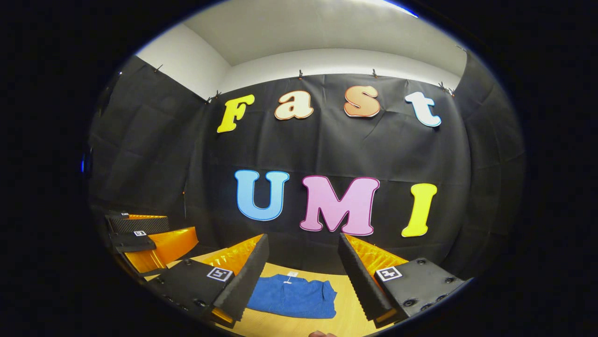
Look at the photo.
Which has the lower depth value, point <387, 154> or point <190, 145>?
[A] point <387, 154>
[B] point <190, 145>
A
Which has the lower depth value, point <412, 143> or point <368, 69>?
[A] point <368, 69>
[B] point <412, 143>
B
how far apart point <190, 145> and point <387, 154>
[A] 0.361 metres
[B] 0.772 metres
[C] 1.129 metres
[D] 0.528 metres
C
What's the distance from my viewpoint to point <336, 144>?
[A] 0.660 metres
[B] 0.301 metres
A
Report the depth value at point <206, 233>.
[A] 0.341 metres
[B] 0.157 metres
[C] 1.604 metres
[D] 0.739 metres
D
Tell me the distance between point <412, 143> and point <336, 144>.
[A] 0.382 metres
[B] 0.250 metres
A
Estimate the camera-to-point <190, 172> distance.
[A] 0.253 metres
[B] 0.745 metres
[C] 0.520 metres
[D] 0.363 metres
B
